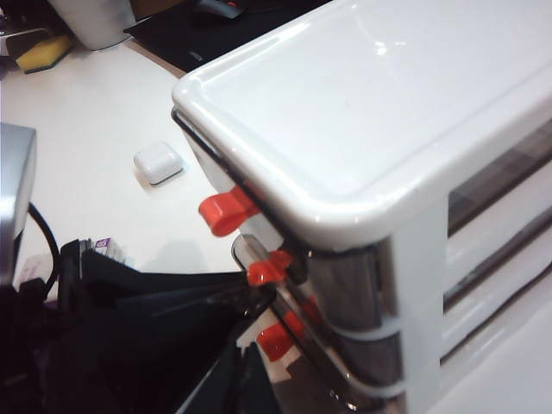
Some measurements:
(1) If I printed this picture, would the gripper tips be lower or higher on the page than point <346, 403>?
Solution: higher
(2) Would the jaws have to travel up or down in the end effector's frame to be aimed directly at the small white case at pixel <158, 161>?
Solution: down
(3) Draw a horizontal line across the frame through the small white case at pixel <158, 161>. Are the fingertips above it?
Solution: no
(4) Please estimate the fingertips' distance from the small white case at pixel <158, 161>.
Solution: 341 mm
